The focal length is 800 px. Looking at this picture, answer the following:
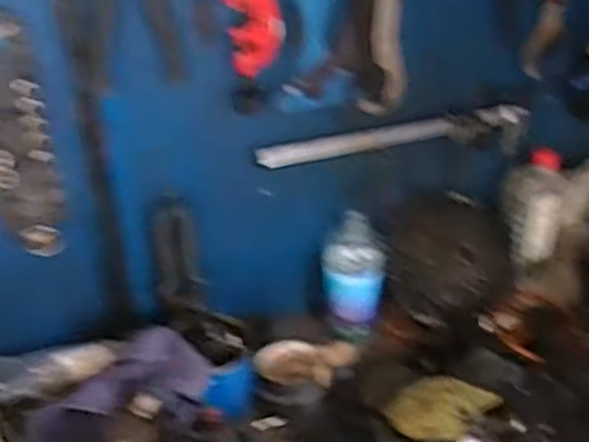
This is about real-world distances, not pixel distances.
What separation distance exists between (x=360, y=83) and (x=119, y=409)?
1.528ft

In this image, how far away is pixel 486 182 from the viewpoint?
111.9 centimetres

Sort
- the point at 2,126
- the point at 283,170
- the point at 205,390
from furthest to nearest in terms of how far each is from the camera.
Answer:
1. the point at 283,170
2. the point at 205,390
3. the point at 2,126

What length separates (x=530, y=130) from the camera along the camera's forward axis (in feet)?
3.685

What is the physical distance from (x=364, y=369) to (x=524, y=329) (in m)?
0.217

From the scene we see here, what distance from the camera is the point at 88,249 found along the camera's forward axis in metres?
0.935

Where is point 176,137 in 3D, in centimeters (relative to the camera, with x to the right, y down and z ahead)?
(-13.0, -9.3, 90.2)

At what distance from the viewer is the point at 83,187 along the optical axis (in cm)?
90.0

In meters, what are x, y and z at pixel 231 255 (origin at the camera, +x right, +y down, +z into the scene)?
(-0.077, 0.042, 1.012)

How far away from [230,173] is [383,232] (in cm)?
23.2

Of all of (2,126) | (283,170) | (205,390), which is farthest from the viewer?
(283,170)

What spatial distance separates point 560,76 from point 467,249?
281 mm

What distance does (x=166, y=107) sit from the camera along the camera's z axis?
2.901 feet

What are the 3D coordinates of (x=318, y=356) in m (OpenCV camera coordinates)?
(0.030, 0.164, 0.984)

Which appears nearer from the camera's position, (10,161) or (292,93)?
(10,161)

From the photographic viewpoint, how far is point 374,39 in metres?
0.970

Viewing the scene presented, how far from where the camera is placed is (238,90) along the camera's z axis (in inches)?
35.61

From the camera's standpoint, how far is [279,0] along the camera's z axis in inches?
34.66

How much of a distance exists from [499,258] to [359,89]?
13.27 inches

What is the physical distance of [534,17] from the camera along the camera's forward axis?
1.060 metres

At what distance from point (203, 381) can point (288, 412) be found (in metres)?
0.126

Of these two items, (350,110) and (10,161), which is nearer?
(10,161)

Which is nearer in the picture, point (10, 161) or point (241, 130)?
point (10, 161)
